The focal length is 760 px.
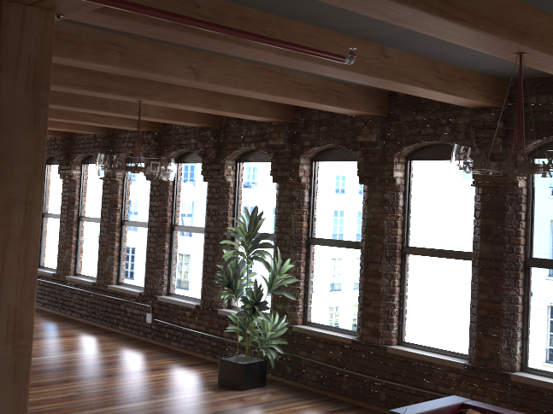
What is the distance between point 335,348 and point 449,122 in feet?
9.44

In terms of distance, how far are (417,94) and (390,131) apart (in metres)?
1.63

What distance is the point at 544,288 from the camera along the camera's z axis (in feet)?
22.6

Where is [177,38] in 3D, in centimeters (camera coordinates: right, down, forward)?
(-62, -106, 473)

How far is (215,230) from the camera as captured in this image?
10330 mm

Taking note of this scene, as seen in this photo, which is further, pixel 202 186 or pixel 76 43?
pixel 202 186

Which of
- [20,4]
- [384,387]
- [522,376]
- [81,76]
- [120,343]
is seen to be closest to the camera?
[20,4]

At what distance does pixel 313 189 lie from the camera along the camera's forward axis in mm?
9198

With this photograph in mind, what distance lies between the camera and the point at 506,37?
4265 millimetres

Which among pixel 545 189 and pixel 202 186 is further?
pixel 202 186

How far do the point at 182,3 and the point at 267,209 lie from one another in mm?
5480

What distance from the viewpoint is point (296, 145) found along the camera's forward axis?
30.0ft

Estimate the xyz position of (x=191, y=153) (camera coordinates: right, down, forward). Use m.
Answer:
(-1.23, -0.79, 11.09)

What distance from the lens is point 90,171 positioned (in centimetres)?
1344

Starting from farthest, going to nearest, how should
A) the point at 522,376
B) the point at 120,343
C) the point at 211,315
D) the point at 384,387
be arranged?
the point at 120,343 → the point at 211,315 → the point at 384,387 → the point at 522,376

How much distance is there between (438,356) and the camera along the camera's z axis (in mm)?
7585

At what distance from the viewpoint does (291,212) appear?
9.22 meters

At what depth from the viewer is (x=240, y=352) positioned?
9830 millimetres

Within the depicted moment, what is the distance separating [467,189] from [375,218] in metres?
1.11

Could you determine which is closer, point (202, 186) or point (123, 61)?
point (123, 61)

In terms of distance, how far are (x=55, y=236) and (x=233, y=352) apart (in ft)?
18.8

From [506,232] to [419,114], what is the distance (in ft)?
5.10

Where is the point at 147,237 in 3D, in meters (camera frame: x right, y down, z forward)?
(-1.95, 0.46, 11.59)
